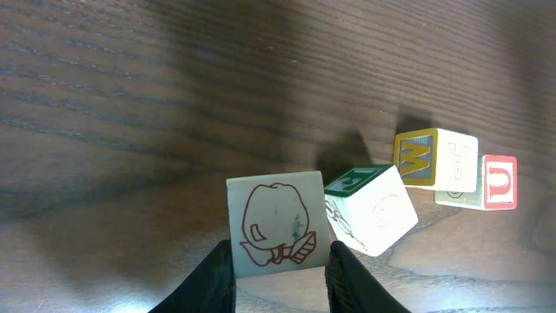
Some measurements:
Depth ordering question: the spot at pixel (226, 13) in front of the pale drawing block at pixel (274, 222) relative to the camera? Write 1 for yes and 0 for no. 0
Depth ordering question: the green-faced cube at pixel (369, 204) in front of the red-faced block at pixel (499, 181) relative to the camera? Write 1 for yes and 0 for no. 1
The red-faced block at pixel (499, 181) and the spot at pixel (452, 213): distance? 3.8 centimeters
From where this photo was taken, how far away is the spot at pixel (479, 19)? 20.1 centimeters
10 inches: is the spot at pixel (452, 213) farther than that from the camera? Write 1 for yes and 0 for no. 0
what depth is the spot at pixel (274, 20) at 14.0 centimeters
